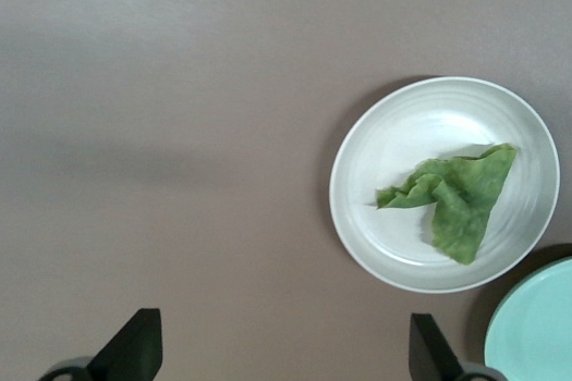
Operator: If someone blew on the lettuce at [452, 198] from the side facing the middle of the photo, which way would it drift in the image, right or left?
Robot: right
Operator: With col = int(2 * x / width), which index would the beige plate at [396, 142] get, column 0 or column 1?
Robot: column 1
